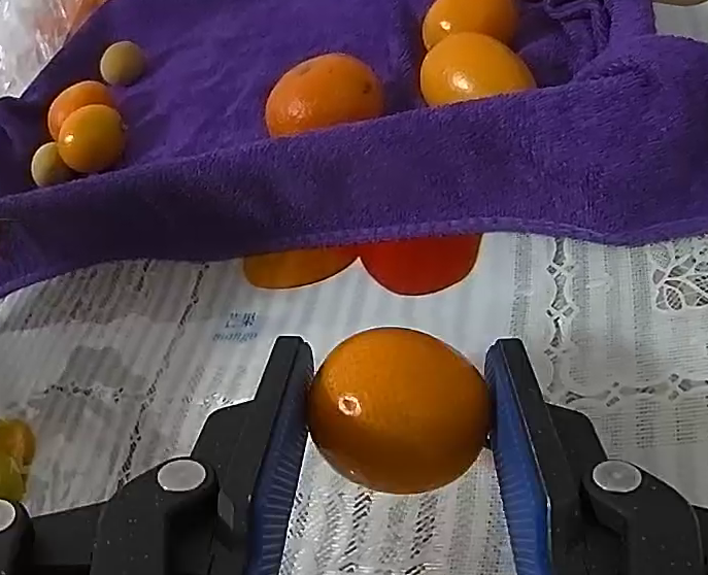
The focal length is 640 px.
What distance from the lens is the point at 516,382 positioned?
0.105 meters

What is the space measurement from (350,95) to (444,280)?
0.070 meters

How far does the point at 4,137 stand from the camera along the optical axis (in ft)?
1.040

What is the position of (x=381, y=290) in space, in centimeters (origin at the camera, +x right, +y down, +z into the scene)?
(0.8, 0.1, 18.4)

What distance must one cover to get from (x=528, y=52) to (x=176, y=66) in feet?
0.700

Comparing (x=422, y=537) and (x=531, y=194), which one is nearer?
(x=422, y=537)

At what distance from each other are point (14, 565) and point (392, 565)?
0.086m

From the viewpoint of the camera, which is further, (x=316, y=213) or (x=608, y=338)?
(x=316, y=213)

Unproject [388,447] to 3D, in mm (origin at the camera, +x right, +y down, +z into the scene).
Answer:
(5, 27, 105)

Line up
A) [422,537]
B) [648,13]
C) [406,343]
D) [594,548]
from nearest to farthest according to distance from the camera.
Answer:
[594,548]
[406,343]
[422,537]
[648,13]

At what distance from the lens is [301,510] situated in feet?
0.489

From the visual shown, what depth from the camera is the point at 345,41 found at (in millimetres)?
271

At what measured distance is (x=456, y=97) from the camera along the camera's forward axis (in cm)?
18.0

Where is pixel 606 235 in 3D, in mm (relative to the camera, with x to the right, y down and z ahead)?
(65, -12, 154)

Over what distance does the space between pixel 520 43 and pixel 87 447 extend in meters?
0.205

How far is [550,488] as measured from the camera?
7.9 cm

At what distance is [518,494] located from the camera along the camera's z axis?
0.089 metres

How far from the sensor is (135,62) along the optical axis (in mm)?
340

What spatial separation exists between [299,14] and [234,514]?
291 mm

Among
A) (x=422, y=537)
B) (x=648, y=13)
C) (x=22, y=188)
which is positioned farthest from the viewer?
(x=22, y=188)

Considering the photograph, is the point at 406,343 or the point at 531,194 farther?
the point at 531,194

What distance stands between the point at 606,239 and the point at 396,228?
0.203 feet

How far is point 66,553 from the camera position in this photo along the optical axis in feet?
0.242
